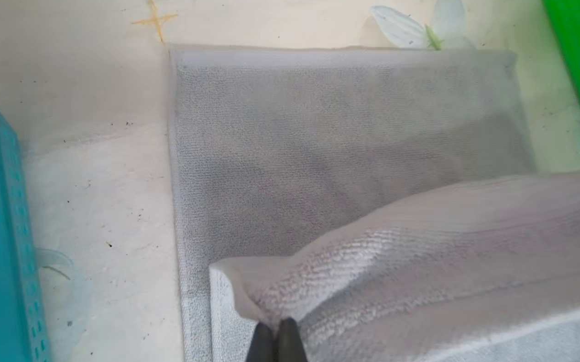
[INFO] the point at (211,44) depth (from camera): 24.1 cm
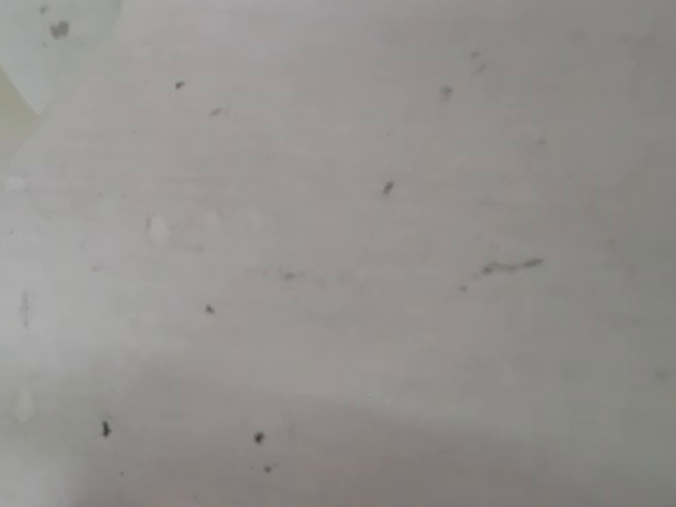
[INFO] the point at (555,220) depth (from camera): 10.4 cm
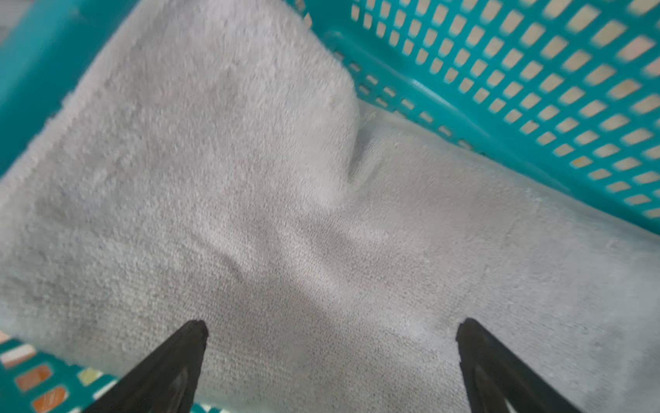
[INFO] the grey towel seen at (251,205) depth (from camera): 14.1 cm
